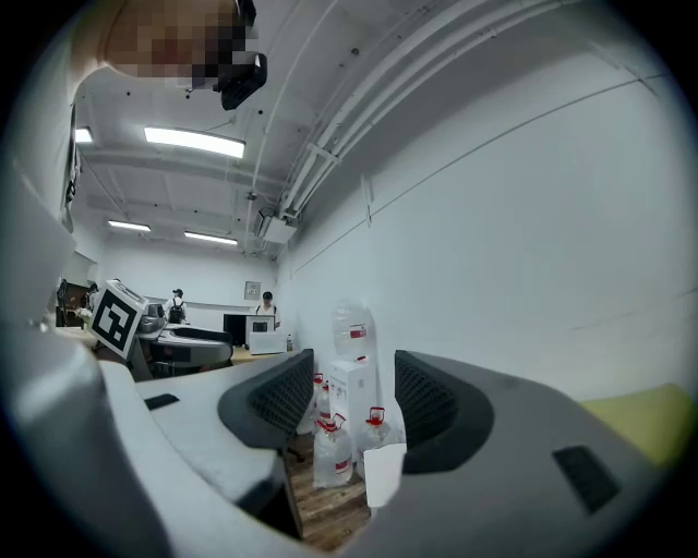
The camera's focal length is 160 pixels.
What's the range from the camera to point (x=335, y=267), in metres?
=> Along the camera's viewing axis, point (x=335, y=267) is 2.054 m out.
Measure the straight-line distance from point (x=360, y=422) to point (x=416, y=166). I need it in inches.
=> The distance separating point (x=360, y=422) and point (x=416, y=166) is roughly 83.8 in.
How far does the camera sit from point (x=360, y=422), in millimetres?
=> Looking through the camera, point (x=360, y=422) is about 1056 mm away.
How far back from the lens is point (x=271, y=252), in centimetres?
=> The distance from the camera to point (x=271, y=252) is 502.0 cm.
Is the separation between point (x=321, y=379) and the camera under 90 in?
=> Yes
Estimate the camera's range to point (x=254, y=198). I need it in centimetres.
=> From the viewpoint of this photo, point (x=254, y=198) is 214.9 cm away.
